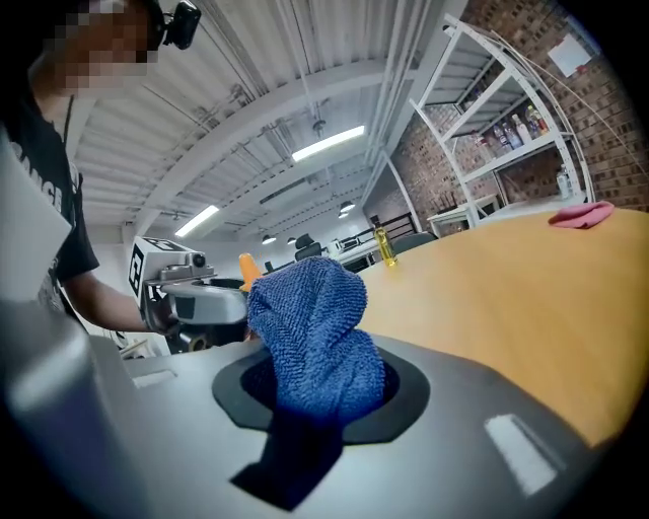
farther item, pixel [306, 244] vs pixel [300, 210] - Pixel [300, 210]
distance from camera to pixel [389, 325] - 0.2 m
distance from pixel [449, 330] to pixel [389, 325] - 0.1 m
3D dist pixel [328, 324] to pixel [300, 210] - 5.4 m
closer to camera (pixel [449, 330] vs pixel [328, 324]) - Pixel [328, 324]
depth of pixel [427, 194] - 2.4 m
